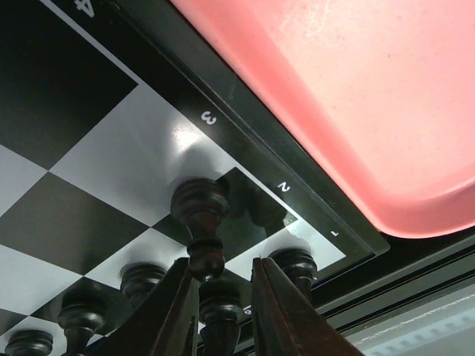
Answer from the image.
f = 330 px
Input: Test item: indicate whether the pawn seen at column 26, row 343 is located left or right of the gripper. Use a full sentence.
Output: Relative to the gripper, the pawn seen at column 26, row 343 is on the left.
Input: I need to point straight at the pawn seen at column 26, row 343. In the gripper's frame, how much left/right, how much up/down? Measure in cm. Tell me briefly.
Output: Go 7.3 centimetres left and 3.9 centimetres down.
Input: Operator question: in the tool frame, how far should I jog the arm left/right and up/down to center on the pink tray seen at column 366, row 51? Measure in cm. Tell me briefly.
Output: Move 3.5 centimetres right and 6.2 centimetres up.
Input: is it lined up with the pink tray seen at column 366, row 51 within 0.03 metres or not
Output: No
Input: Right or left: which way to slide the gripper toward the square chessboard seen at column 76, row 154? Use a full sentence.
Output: Measured against the claw, the square chessboard seen at column 76, row 154 lies left.
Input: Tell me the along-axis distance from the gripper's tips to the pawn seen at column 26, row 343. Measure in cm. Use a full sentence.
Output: The axial distance from the jaws to the pawn seen at column 26, row 343 is 0.6 centimetres.
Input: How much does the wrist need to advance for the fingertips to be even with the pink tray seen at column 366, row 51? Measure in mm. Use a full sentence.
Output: Counting only the direction the gripper points, the pink tray seen at column 366, row 51 is ahead of the jaw tips by 13 millimetres.
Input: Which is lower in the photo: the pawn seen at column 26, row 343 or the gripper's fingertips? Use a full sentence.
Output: The pawn seen at column 26, row 343 is lower in the photo.
